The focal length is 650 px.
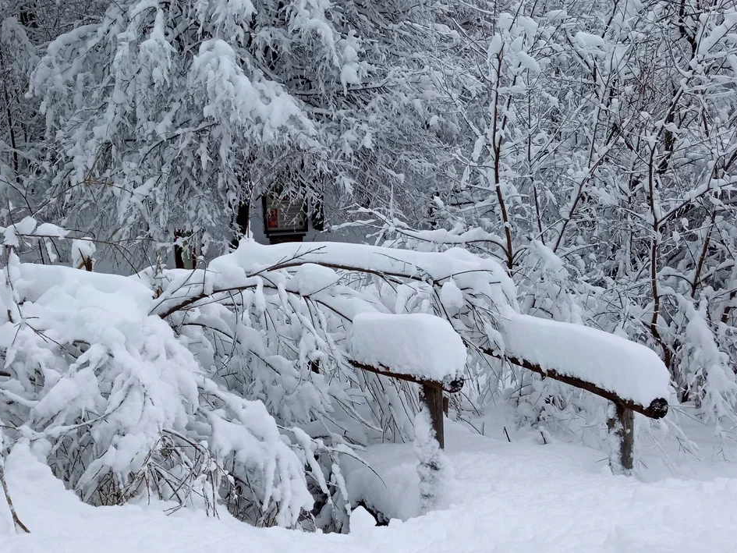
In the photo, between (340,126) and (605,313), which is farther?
(340,126)

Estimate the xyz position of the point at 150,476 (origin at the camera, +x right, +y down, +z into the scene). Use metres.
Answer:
(-0.92, 0.84, 2.67)

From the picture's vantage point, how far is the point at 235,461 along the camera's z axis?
3215 mm

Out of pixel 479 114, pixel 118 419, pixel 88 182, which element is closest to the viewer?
pixel 118 419

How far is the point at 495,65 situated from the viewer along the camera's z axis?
201 inches

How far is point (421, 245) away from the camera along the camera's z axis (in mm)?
5436

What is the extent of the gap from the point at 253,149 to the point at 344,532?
228 inches

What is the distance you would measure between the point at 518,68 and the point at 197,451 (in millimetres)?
3743

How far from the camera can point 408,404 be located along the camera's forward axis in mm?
4101

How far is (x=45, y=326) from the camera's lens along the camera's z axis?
3.05 m

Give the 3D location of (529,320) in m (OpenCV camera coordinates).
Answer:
(0.90, 0.25, 3.72)

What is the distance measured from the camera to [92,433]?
279cm

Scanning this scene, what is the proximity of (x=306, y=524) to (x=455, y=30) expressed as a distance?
26.8 feet

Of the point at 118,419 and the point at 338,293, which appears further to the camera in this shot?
the point at 338,293

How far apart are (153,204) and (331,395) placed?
5.34 meters

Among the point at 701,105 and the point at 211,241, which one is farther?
the point at 211,241

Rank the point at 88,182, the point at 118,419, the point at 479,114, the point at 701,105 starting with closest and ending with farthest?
the point at 118,419 < the point at 88,182 < the point at 701,105 < the point at 479,114

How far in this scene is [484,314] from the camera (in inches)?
153

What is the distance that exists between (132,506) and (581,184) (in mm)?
4061

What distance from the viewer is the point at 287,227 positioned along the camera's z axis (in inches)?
560

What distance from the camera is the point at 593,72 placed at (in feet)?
18.8

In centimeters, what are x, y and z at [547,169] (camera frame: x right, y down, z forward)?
(160, -96, 592)

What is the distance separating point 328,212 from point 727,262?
5.93 m
